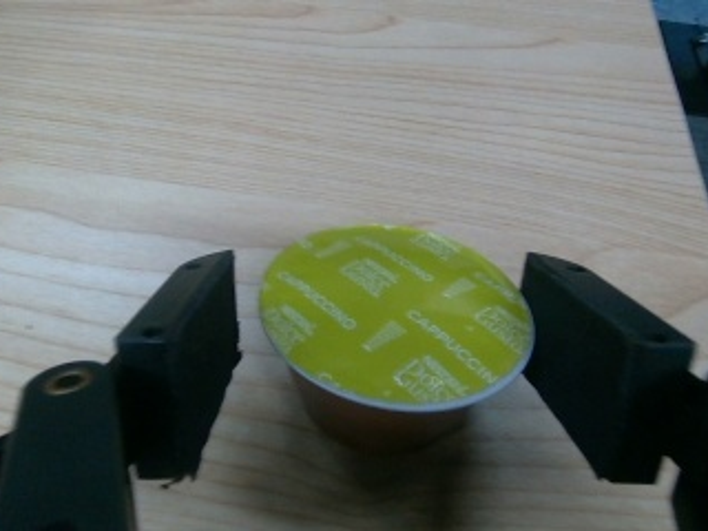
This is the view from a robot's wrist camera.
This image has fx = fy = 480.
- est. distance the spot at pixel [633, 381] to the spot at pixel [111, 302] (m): 0.119
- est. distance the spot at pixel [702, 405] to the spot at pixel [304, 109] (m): 0.139
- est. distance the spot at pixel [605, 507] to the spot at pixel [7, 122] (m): 0.205
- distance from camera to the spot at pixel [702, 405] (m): 0.064
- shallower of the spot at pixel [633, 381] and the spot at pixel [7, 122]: spot at pixel [633, 381]
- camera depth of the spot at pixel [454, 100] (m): 0.173
